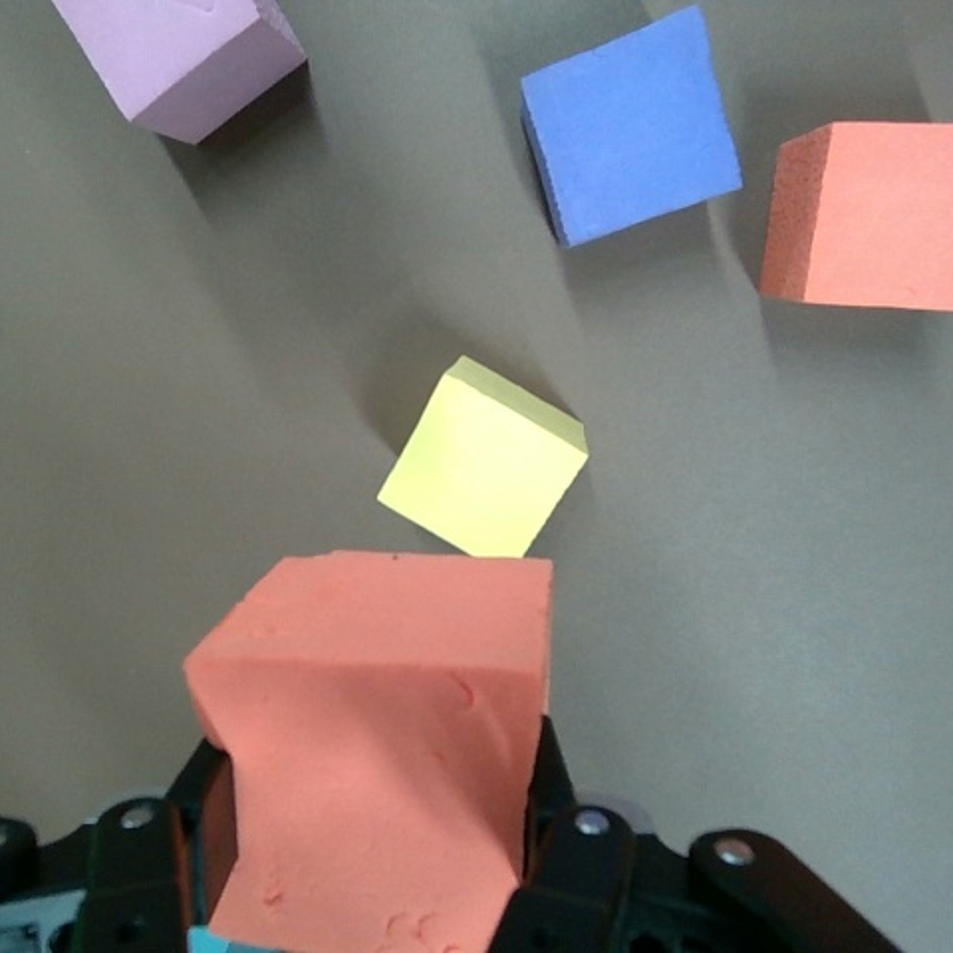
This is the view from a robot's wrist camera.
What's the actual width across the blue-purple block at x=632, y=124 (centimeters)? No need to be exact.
The blue-purple block at x=632, y=124: about 6 centimeters.

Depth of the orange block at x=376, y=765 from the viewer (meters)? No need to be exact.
I'd say 0.13 meters.

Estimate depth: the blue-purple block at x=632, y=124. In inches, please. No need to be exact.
It's about 10 inches away.

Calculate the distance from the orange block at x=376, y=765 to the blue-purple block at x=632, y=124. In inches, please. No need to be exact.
Around 9 inches, point to point.

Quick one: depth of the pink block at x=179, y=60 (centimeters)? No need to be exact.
Around 27 centimeters.

